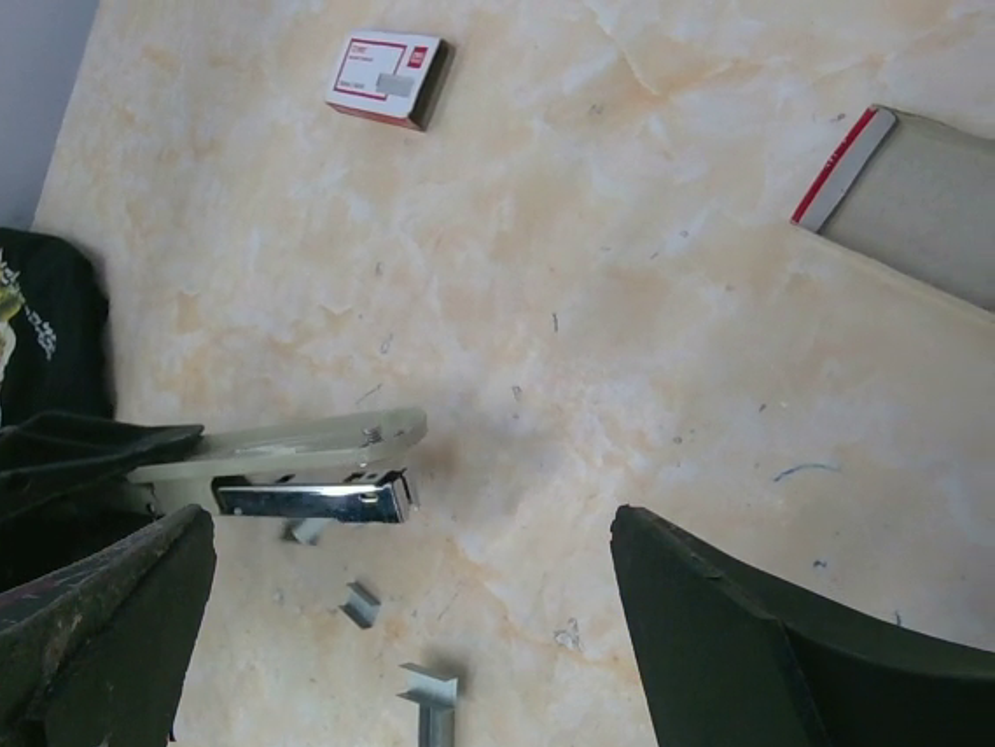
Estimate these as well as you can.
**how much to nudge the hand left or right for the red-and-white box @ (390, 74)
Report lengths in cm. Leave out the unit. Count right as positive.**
-1.6

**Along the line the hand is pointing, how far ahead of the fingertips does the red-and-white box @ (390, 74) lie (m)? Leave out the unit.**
0.253

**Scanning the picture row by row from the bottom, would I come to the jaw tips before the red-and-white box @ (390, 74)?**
yes

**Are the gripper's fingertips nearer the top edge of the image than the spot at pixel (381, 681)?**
yes

